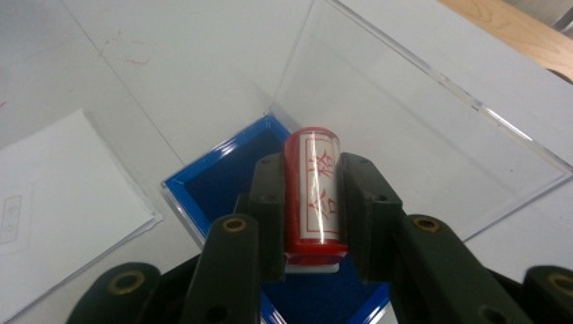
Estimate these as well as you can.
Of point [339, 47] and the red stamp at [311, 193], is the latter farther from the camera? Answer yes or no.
no
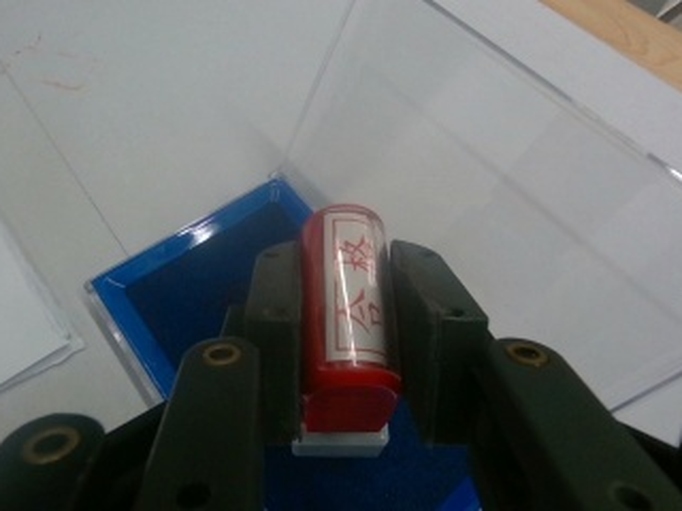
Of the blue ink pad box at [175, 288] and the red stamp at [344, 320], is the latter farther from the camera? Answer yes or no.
no
